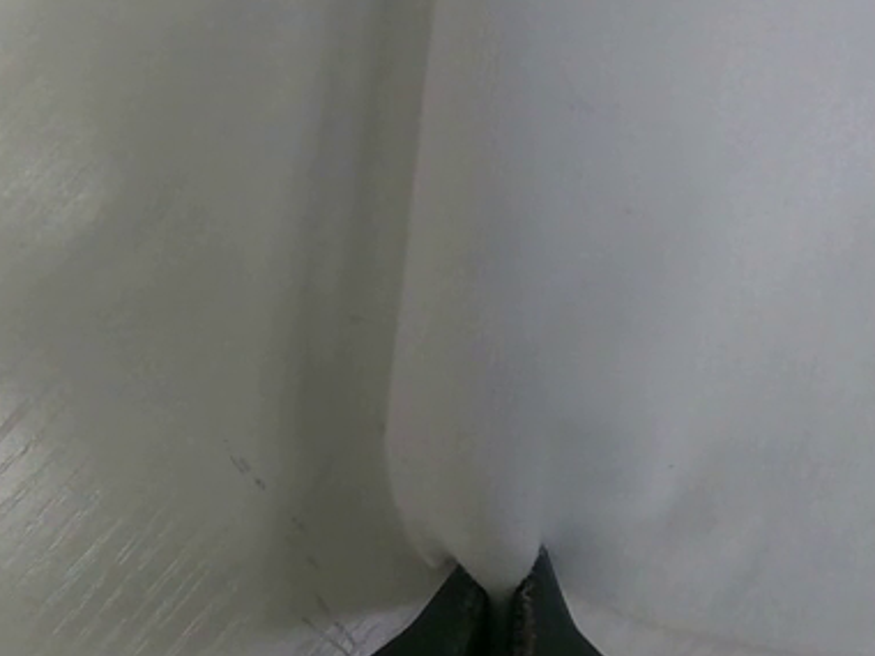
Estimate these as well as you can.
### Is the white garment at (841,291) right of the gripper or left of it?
Going by the photo, right.

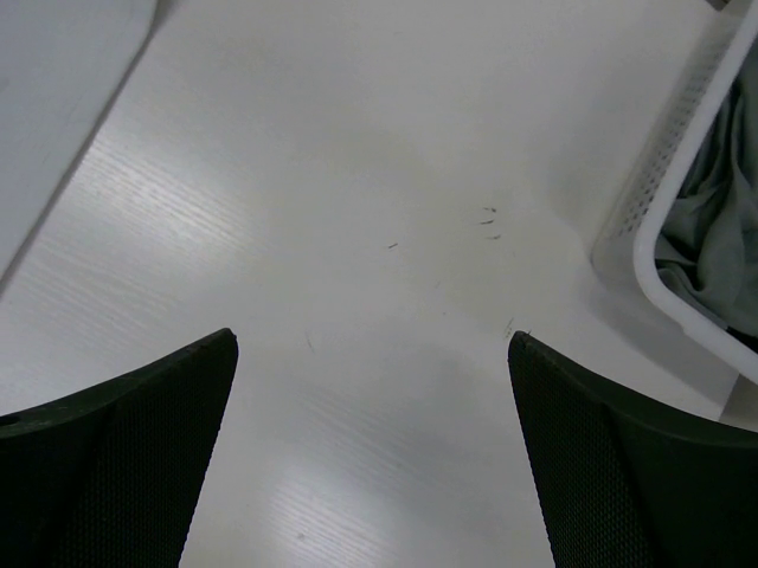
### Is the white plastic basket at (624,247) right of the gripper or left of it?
Going by the photo, right.

